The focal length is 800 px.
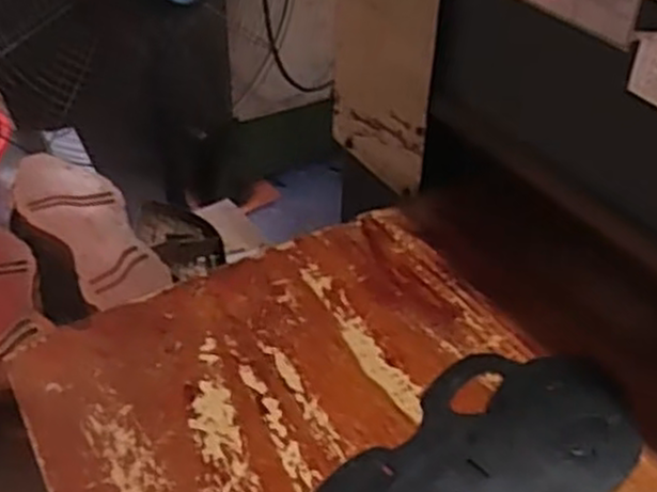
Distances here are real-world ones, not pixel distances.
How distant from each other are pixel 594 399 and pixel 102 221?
1.808ft

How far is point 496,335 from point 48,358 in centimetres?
38.3

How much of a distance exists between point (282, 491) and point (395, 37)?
1.545 feet

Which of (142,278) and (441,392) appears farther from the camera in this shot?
(142,278)

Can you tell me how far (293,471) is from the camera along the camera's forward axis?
0.60m

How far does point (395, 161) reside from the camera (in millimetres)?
907

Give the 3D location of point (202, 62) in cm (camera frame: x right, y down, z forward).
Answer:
(-20.6, -29.9, 129.1)

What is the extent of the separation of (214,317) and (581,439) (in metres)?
0.32

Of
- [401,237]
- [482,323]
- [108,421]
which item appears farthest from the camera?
[401,237]

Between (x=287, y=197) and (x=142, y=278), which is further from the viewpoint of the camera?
(x=287, y=197)

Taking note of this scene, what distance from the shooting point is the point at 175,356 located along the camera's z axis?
67.7 centimetres

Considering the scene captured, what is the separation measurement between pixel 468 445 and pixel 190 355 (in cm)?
23.8

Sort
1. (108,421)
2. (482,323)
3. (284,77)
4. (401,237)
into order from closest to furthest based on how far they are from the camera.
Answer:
(108,421) → (482,323) → (401,237) → (284,77)

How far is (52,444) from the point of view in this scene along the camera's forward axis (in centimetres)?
61.2

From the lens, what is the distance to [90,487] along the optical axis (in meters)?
0.59

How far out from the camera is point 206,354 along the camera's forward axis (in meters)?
0.68

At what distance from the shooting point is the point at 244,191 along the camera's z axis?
2.23 meters

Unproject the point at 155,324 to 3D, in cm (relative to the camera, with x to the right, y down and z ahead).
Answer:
(-15.2, 6.9, 70.0)

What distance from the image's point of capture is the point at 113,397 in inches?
25.39

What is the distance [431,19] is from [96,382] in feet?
1.48

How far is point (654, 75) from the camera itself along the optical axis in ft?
2.00

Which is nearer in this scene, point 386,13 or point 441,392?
point 441,392

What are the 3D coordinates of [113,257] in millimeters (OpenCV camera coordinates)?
(-232, 13, 855)
